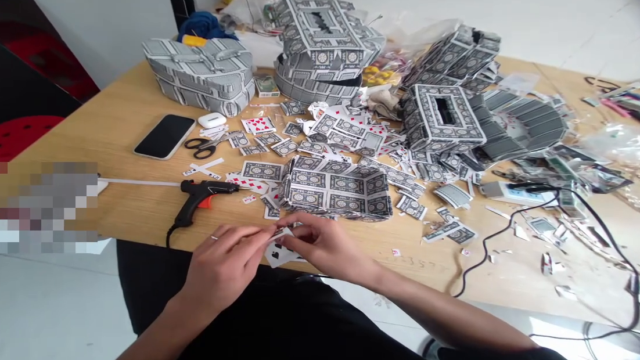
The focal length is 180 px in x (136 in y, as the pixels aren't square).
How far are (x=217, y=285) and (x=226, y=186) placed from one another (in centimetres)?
19.6

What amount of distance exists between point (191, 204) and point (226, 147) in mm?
177

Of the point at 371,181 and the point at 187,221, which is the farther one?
the point at 371,181

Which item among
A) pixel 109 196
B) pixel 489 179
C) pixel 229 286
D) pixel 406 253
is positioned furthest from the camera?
pixel 489 179

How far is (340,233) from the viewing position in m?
0.25

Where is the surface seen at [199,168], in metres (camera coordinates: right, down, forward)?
(-0.243, -0.029, 0.323)

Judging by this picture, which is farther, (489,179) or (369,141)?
(489,179)

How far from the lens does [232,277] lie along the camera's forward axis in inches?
7.13

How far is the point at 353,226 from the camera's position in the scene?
0.39 metres

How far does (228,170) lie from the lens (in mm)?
344

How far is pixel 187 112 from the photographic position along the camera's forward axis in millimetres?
366

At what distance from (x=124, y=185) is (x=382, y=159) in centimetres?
56.3

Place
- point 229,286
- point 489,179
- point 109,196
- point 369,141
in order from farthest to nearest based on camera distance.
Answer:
point 489,179 → point 369,141 → point 109,196 → point 229,286

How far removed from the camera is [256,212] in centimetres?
32.7

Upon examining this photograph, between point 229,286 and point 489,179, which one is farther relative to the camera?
point 489,179

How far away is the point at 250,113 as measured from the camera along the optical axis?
16.78 inches

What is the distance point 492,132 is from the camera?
1.787 ft

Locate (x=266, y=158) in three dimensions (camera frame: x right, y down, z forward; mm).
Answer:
(-120, -63, 389)

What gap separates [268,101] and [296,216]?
43.3 centimetres

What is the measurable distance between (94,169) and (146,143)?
0.15m

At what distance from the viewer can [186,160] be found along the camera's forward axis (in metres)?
0.32

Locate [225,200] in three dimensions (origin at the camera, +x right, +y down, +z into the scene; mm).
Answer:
(-178, 52, 313)

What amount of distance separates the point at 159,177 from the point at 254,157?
0.19 m
